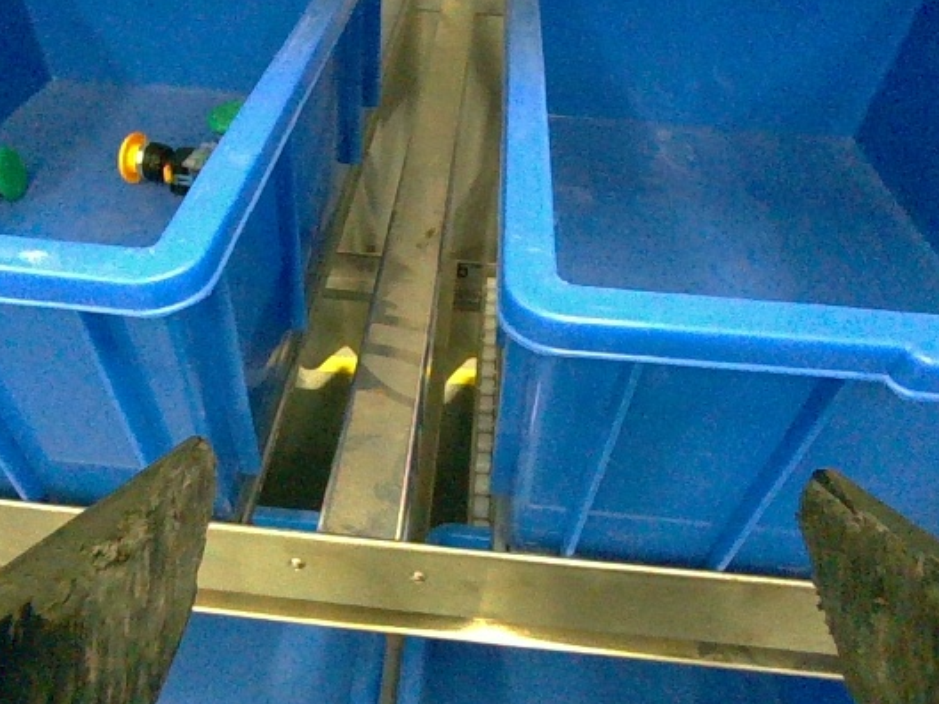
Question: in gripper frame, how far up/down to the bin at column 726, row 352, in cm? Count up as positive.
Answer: -4.3

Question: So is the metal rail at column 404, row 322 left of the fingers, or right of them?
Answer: left

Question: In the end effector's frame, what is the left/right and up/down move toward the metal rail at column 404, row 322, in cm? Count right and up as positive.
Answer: [-2.8, -13.5]

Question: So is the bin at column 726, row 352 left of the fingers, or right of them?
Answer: right

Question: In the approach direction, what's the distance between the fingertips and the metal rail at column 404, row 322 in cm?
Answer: 26.8

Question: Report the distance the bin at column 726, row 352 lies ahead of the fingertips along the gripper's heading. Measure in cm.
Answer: 9.5

